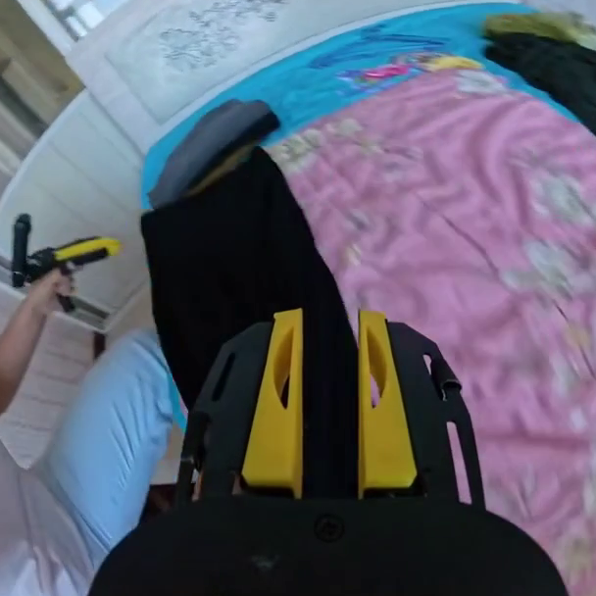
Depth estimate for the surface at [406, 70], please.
65.9 centimetres
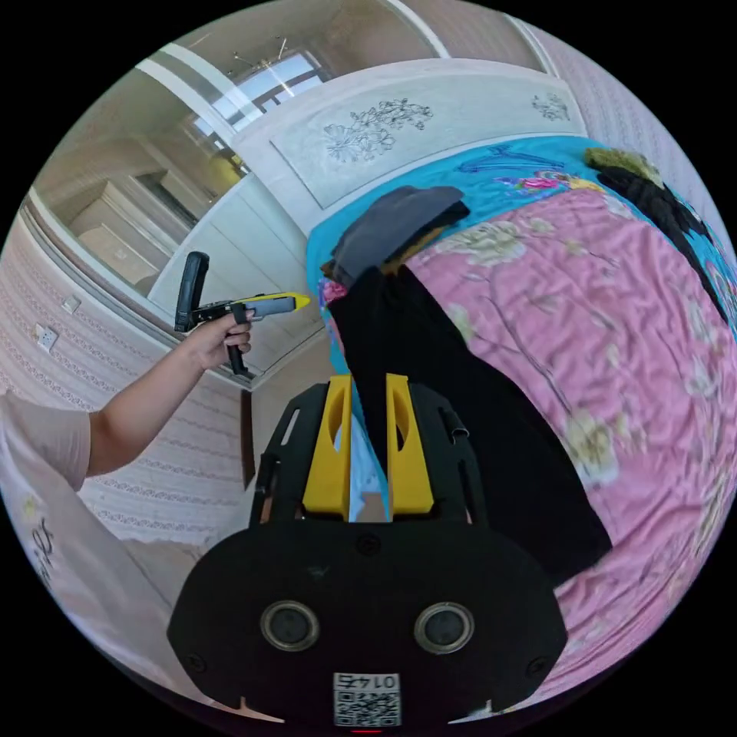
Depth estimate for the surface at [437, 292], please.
43.5 centimetres
